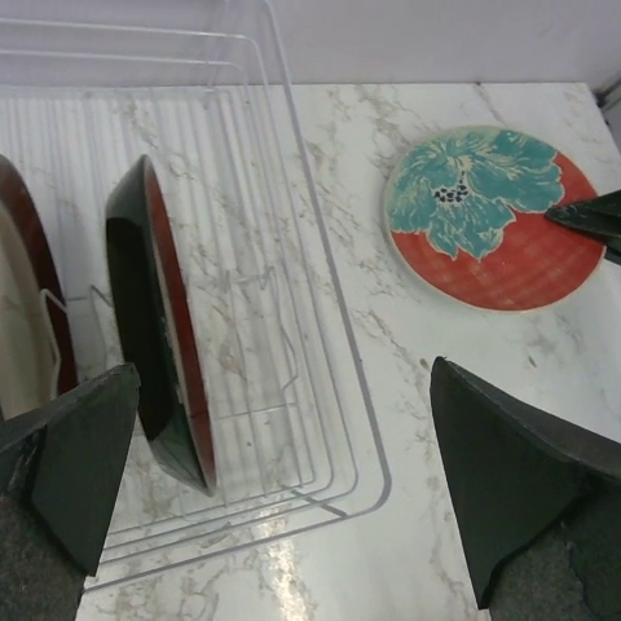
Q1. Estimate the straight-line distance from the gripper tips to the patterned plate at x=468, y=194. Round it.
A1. Looks like 18 inches.

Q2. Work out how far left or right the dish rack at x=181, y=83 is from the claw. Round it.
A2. It comes to 4 inches left.

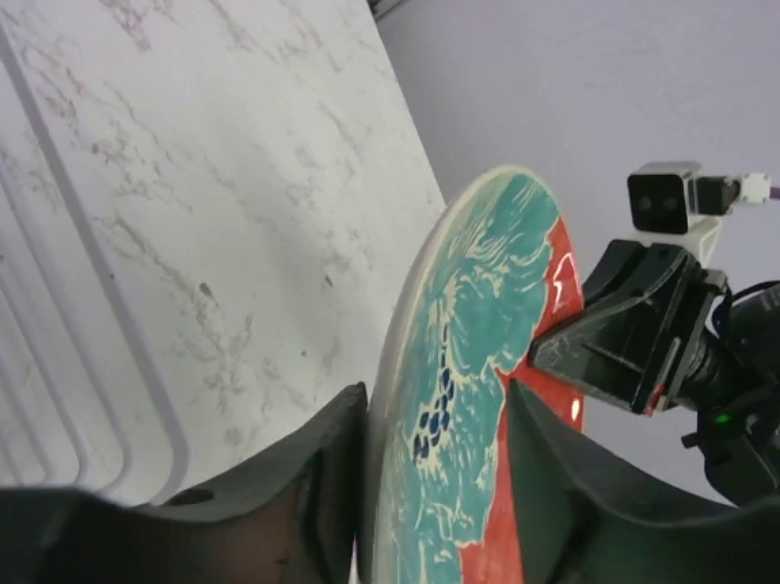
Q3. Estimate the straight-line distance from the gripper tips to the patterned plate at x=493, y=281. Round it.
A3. Looks like 3 inches.

